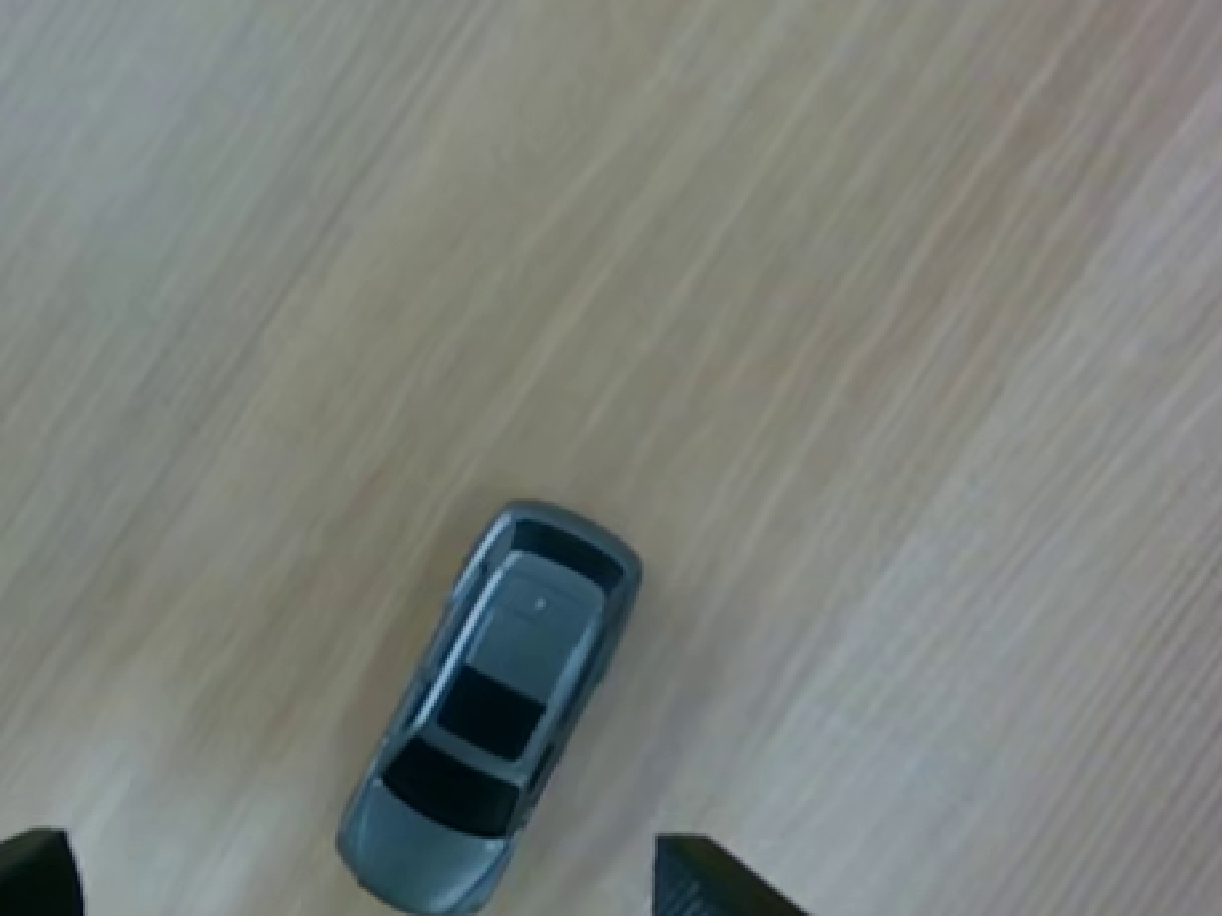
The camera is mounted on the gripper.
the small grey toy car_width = 2.5cm.
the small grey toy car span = 6.8cm.
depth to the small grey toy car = 15.2cm.
